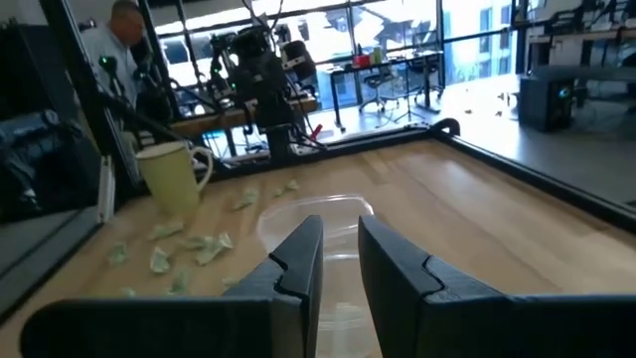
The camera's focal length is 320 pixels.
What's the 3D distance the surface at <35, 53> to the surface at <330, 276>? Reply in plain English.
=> About 146.0cm, straight-line.
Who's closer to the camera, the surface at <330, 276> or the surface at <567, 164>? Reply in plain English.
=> The surface at <330, 276> is nearer.
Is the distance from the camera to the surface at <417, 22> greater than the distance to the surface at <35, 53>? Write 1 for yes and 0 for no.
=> 1
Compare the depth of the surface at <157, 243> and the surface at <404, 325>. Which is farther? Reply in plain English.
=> The surface at <157, 243>.
